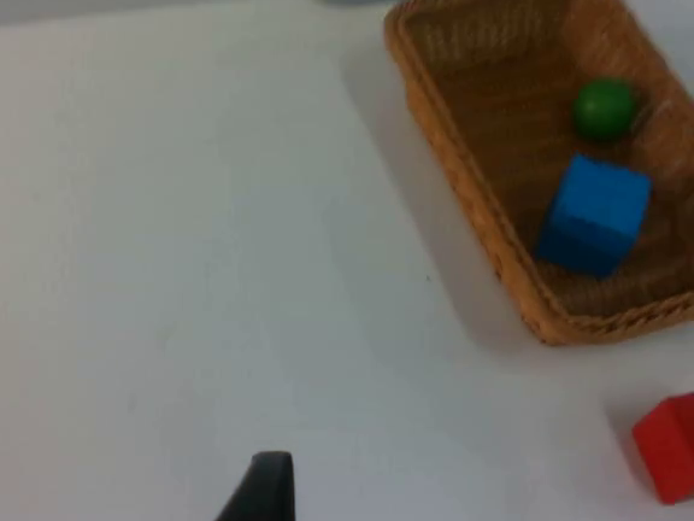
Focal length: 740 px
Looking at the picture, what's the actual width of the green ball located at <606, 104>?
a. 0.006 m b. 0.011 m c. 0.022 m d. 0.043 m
d. 0.043 m
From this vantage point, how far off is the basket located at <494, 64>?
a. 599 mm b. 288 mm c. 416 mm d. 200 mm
a. 599 mm
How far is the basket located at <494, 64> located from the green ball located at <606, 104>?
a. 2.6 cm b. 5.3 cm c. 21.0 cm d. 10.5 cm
d. 10.5 cm
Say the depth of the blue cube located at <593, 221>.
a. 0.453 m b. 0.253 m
a. 0.453 m
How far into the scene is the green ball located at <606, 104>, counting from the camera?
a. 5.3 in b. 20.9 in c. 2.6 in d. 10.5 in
b. 20.9 in
